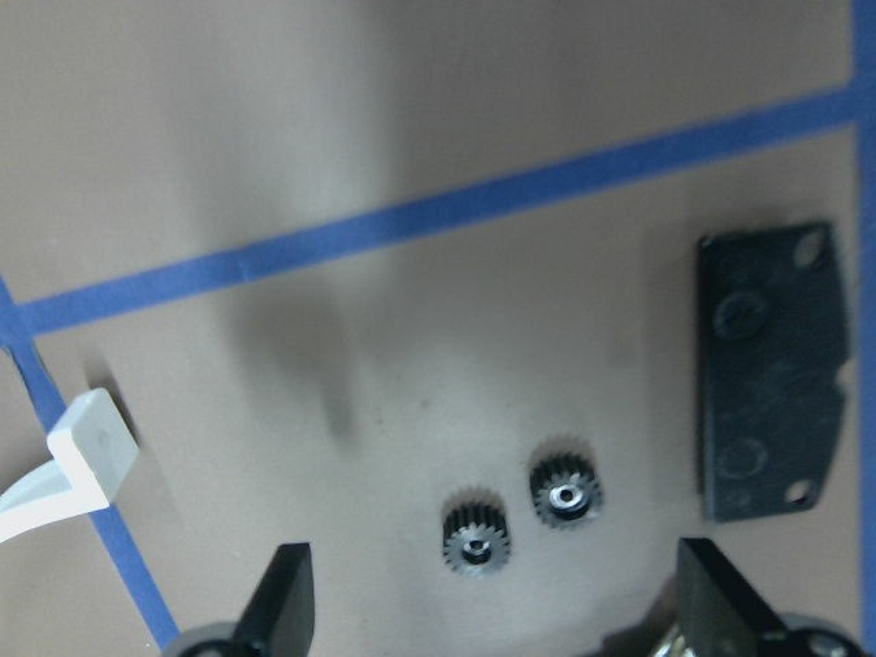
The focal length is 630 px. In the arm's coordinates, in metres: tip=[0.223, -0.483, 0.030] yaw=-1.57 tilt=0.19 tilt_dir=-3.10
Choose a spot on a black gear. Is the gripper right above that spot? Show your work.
Black gear: pixel (564, 482)
Spot straight below the gripper: (480, 473)
Offset right in the image ≈ 0.024 m
Offset up in the image ≈ 0.002 m
Image right, in the arm's axes = (cos(yaw), sin(yaw)) = (cos(-1.57), sin(-1.57)) = (0.001, -1.000)
Image up, in the arm's axes = (-sin(yaw), cos(yaw)) = (1.000, 0.001)
Move = offset right · image right + offset up · image up = 0.024 · (0.001, -1.000) + 0.002 · (1.000, 0.001) = (0.002, -0.024) m
Target = tip + move = (0.223, -0.483) + (0.002, -0.024) = (0.225, -0.507) m
Length of the move = √(0.002² + (-0.024)²) = 0.024 m
Lined up (within 0.02 m)? 0.024 ≥ 0.02, so no
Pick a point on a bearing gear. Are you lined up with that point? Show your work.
Bearing gear: pixel (475, 530)
Spot straight below the gripper: (480, 473)
Offset right in the image ≈ -0.002 m
Offset up in the image ≈ -0.019 m
Image right, in the arm's axes = (cos(yaw), sin(yaw)) = (cos(-1.57), sin(-1.57)) = (0.001, -1.000)
Image up, in the arm's axes = (-sin(yaw), cos(yaw)) = (1.000, 0.001)
Move = offset right · image right + offset up · image up = -0.002 · (0.001, -1.000) + (-0.019) · (1.000, 0.001) = (-0.019, 0.002) m
Target = tip + move = (0.223, -0.483) + (-0.019, 0.002) = (0.204, -0.481) m
Length of the move = √((-0.019)² + 0.002²) = 0.019 m
Lined up (within 0.02 m)? 0.019 < 0.02, so yes
